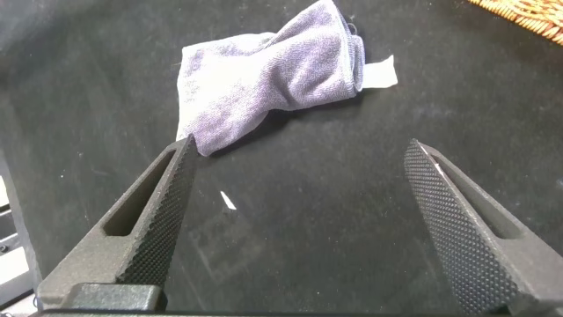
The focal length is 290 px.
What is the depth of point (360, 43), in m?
0.25
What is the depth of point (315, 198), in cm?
22.5
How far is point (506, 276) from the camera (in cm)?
6.9
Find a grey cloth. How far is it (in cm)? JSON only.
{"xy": [290, 70], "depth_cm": 23.4}
